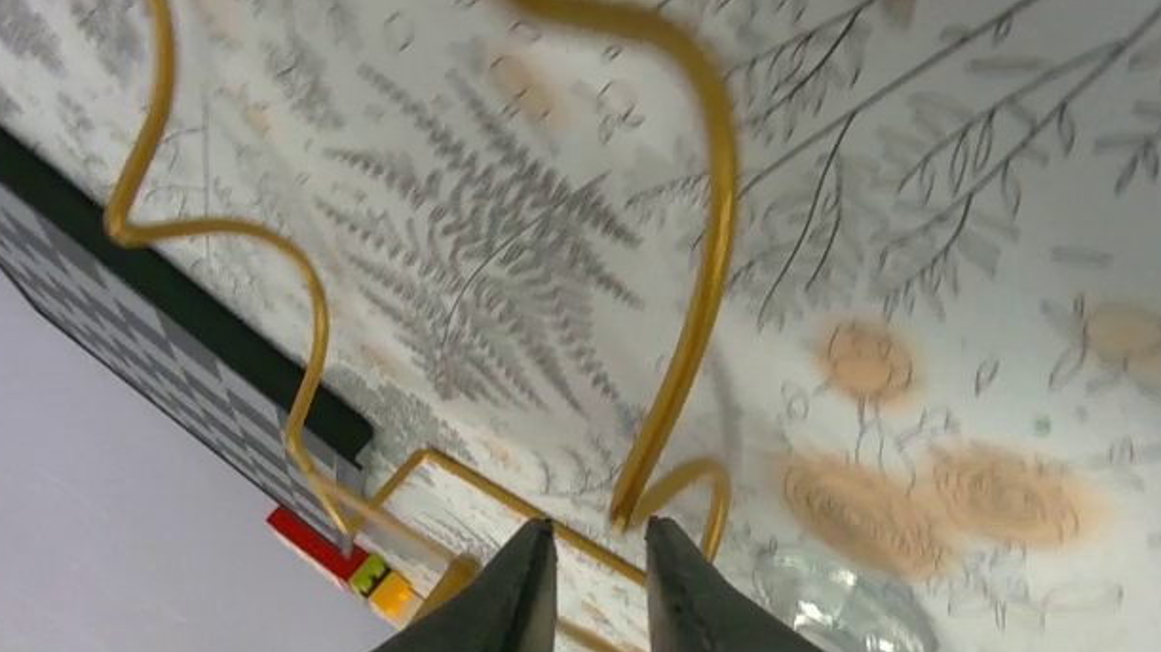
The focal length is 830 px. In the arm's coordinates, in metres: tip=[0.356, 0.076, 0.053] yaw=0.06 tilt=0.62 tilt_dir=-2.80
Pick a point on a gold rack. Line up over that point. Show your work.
Gold rack: pixel (610, 18)
Going straight down, the gripper lands at: (737, 341)
Offset right in the picture ≈ -0.030 m
Offset up in the picture ≈ 0.062 m
Picture right, in the arm's axes = (cos(yaw), sin(yaw)) = (cos(0.06), sin(0.06)) = (0.998, 0.060)
Picture up, in the arm's axes = (-sin(yaw), cos(yaw)) = (-0.060, 0.998)
Move = offset right × picture right + offset up × picture up = -0.030 × (0.998, 0.060) + 0.062 × (-0.060, 0.998) = (-0.034, 0.060) m
New position = tip + move = (0.356, 0.076) + (-0.034, 0.060) = (0.322, 0.136) m
Distance to move = √((-0.034)² + 0.060²) = 0.069 m
Lined up before the move (within 0.02 m)? 0.069 ≥ 0.02, so no
